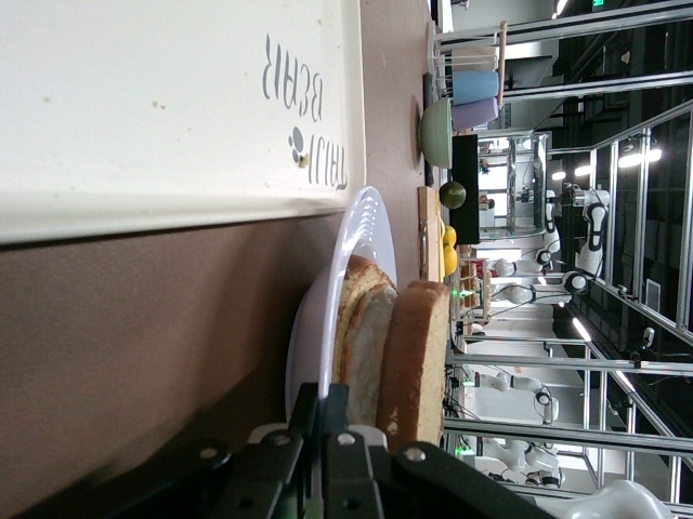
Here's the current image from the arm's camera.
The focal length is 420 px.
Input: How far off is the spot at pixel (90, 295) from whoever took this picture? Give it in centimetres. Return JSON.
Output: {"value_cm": 10.4}
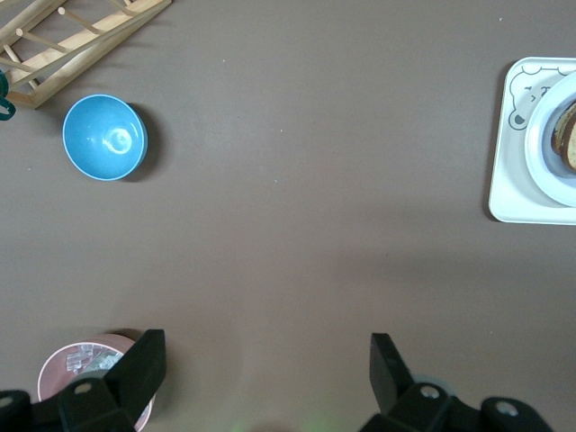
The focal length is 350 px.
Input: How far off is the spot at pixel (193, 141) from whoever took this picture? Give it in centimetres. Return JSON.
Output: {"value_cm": 60.5}
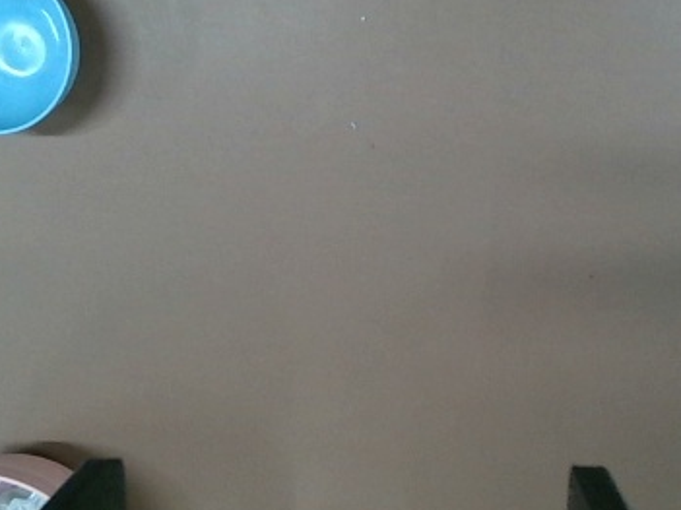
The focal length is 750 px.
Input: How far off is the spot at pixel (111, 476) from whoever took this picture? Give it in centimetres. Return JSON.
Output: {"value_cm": 15.5}
